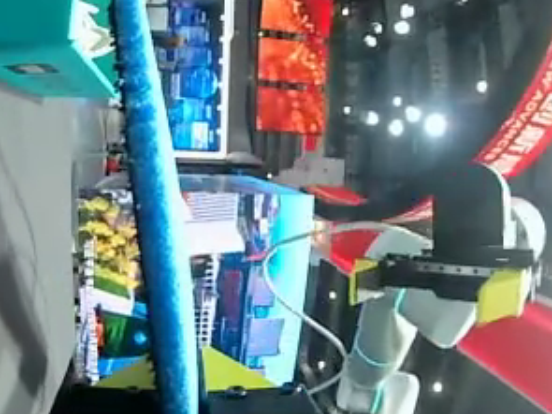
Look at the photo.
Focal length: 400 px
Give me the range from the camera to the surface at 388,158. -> Approximately 6446 mm.
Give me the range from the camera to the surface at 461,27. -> Approximately 4818 mm.
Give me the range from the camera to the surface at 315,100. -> Approximately 7464 mm.
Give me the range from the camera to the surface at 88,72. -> Approximately 395 mm.
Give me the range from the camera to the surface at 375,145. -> Approximately 6798 mm.
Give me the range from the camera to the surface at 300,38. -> Approximately 7117 mm.
